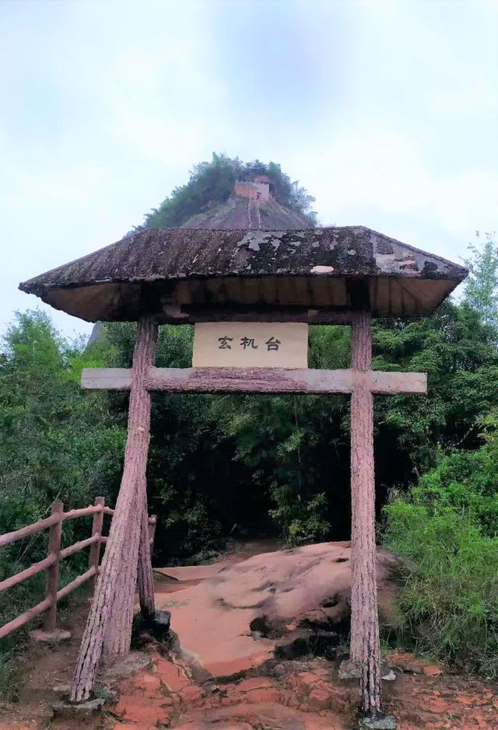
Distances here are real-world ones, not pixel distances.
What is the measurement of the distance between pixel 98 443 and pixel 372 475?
21.0 feet

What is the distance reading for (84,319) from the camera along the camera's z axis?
5230 mm

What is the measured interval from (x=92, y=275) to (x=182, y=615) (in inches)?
157

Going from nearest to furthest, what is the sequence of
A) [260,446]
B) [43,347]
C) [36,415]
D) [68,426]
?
[36,415]
[68,426]
[260,446]
[43,347]

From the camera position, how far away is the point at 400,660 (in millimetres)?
4387

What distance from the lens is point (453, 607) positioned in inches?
177

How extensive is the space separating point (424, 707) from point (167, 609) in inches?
141

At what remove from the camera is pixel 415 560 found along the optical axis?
5.46m

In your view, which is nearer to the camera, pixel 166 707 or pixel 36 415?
pixel 166 707

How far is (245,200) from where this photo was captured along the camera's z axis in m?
34.1

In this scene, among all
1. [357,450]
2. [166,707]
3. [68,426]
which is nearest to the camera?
[166,707]

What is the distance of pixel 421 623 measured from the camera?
15.5ft

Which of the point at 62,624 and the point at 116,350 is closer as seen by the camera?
the point at 62,624

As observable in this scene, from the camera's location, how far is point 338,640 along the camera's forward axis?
4973 millimetres

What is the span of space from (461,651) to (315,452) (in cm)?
671

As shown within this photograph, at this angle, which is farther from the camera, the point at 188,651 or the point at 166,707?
the point at 188,651

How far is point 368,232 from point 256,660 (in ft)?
12.4

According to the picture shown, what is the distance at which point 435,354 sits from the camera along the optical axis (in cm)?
927

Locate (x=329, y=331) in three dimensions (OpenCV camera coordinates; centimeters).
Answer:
(170, -71, 1143)

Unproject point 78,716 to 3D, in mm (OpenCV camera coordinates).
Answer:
(-1040, 2141, 3295)

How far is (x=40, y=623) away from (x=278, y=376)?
3089mm

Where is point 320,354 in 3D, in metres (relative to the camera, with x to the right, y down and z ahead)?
(1.50, -0.23, 11.27)

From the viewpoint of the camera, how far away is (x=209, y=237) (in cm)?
491
